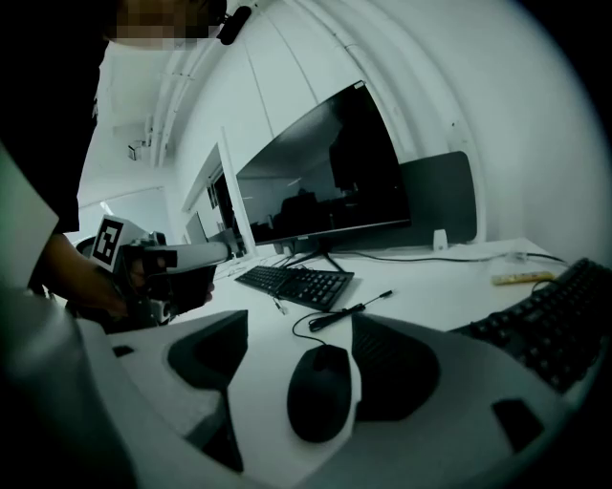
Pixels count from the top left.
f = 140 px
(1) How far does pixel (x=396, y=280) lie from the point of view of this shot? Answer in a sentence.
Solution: From the lens, pixel (x=396, y=280) is about 276 mm away.
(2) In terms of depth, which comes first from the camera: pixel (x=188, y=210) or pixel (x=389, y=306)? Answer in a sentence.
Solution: Of the two, pixel (x=188, y=210) and pixel (x=389, y=306), the one nearest the camera is pixel (x=389, y=306).
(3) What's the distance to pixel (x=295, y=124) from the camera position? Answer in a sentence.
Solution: Pixel (x=295, y=124) has a depth from the camera of 360 mm.
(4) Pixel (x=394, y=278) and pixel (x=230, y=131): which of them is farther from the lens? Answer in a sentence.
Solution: In terms of distance to the camera, between pixel (x=394, y=278) and pixel (x=230, y=131) the larger belongs to pixel (x=230, y=131).
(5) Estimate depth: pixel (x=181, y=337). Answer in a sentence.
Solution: Pixel (x=181, y=337) is at a depth of 41 mm.
